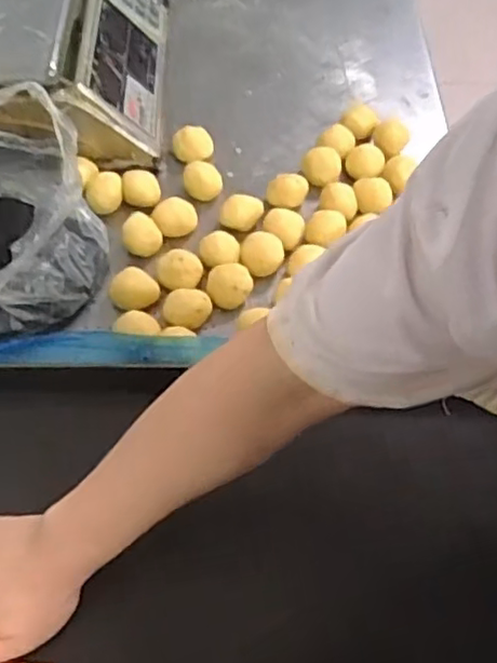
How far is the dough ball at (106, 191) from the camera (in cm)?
73.9
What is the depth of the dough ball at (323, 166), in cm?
77.7
